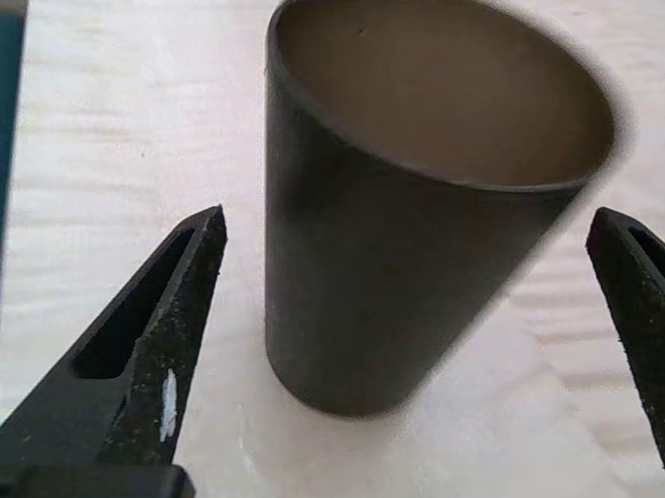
1. What's the distance to the point at [487, 402] from the camera position in cm?
17.8 cm.
2. Compute the depth of the point at [115, 335] in camera coordinates. Give it in cm.
9.1 cm.
3. distance camera the point at [84, 125]
Give it in cm.
23.9 cm.
4. What is the distance between the camera and the point at [427, 216] in cm?
9.7 cm.
5. In this picture, how far from the camera is the point at [20, 447] in cm?
6.8 cm.
6. Tell me the distance from the camera to the point at [131, 401]. Give it in cm.
7.6 cm.
7. Tell me the distance from the camera to the point at [435, 307]. Give it in cm.
12.0 cm.
8. How far apart are the point at [84, 125] and the point at [115, 335] in real space, point to point in cm?
18.1 cm.
